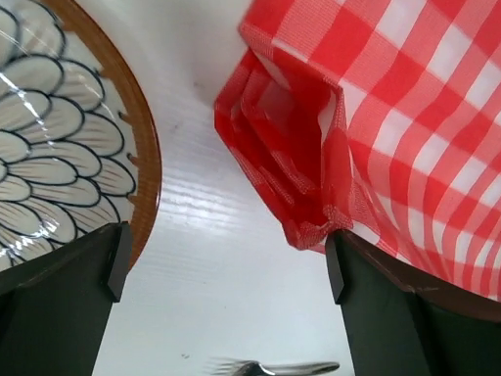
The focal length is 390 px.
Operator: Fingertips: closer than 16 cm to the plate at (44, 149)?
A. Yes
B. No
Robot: A.
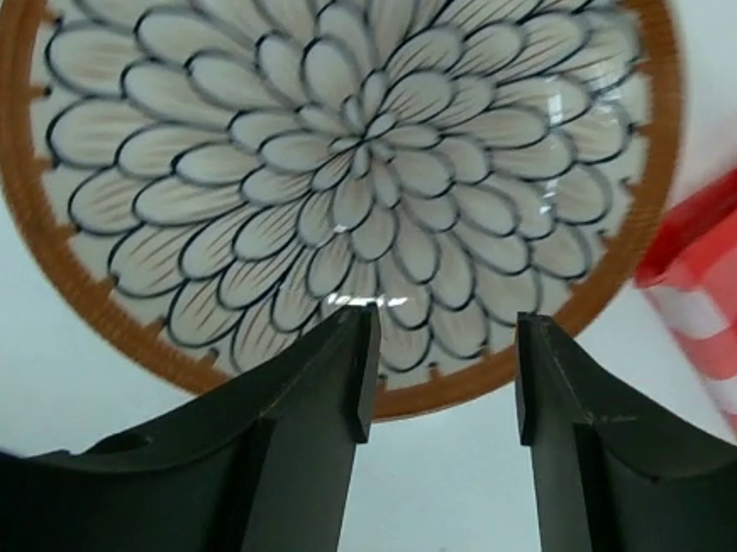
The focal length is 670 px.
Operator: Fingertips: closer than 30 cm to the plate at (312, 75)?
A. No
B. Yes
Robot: B.
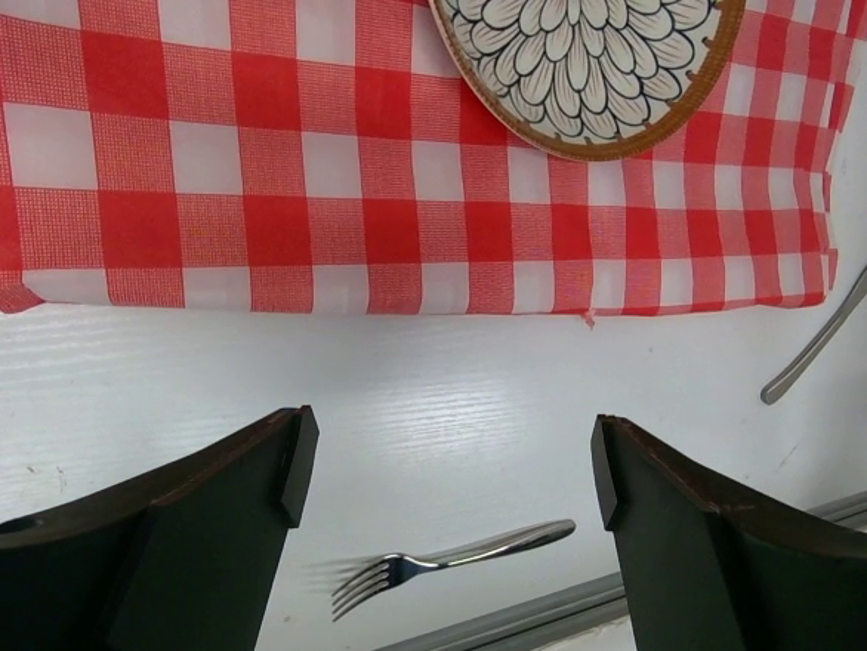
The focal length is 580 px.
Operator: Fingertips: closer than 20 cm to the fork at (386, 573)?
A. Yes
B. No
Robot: B.
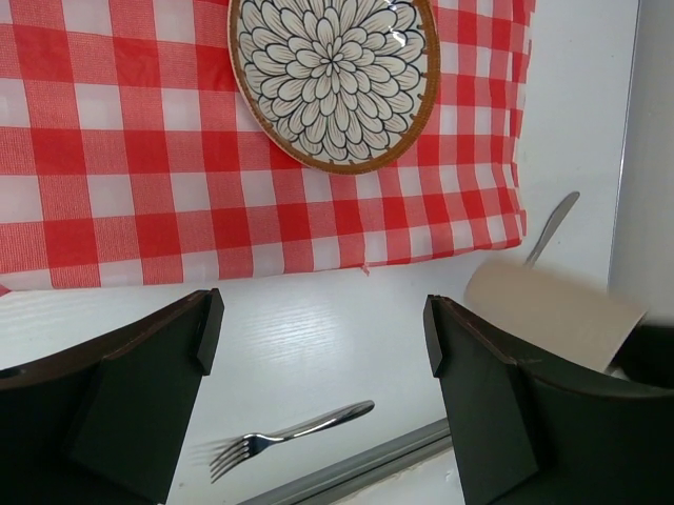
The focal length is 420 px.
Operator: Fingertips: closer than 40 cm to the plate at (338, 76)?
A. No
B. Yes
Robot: B.
